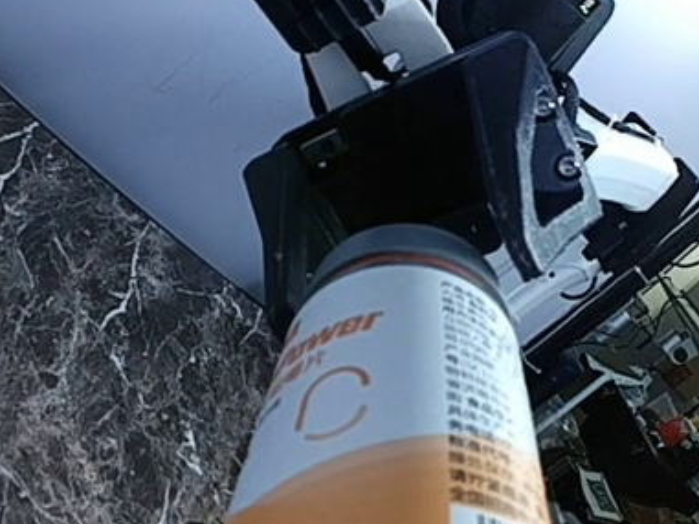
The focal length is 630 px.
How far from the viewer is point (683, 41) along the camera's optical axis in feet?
2.171

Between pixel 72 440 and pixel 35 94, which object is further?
pixel 35 94

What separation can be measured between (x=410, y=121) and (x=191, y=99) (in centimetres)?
55.9

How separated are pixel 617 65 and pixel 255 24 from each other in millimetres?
427

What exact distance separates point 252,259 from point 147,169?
17.6cm

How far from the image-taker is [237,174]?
0.751 meters

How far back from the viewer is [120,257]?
611mm

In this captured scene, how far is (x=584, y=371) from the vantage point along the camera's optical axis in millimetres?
898

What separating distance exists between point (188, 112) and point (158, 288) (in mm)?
220

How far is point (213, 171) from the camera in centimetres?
74.9

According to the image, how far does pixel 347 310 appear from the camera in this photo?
11.9 centimetres

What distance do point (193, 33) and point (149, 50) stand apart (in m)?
0.057

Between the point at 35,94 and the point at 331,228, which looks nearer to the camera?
the point at 331,228

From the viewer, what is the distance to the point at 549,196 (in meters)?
0.190

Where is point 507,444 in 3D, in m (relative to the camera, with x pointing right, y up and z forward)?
(0.023, -0.027, 0.088)

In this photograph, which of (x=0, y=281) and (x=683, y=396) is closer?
(x=0, y=281)

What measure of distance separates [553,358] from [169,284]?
0.538 metres

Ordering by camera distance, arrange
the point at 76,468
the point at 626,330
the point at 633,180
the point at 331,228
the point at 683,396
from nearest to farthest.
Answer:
1. the point at 331,228
2. the point at 76,468
3. the point at 633,180
4. the point at 626,330
5. the point at 683,396

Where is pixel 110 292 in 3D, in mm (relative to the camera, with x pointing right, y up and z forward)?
(-224, -30, 565)

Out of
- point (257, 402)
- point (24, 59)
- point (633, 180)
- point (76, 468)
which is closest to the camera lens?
point (76, 468)

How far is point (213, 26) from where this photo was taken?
66.3 cm

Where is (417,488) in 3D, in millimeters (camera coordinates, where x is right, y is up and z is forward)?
(8, -28, 75)

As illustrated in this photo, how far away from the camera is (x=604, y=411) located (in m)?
3.509
